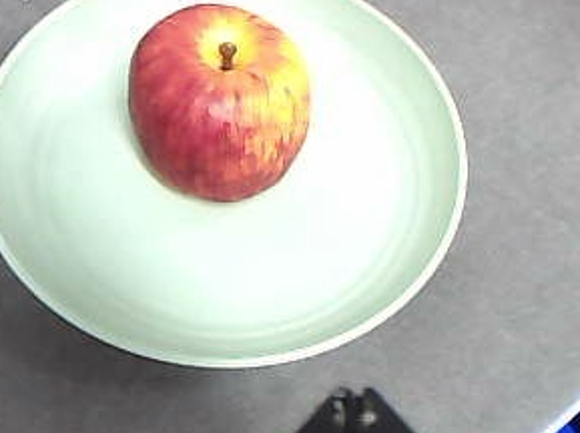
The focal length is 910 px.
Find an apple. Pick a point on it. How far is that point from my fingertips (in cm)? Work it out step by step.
Where the fingertips would meet: at (353, 419), depth ≈ 13.3 cm
Apple: at (221, 103), depth ≈ 34.2 cm
Ahead = object depth − fingertip depth = 34.2 − 13.3 = 20.9 cm
Right of the fingertips ≈ -5.0 cm
Down from the fingertips ≈ -7.7 cm
Straight-line distance = √(ahead² + right² + down²) = √(20.9² + (-5.0)² + (-7.7)²) = 22.8 cm
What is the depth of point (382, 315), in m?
0.35
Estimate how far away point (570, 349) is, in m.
0.38
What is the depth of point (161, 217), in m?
0.38
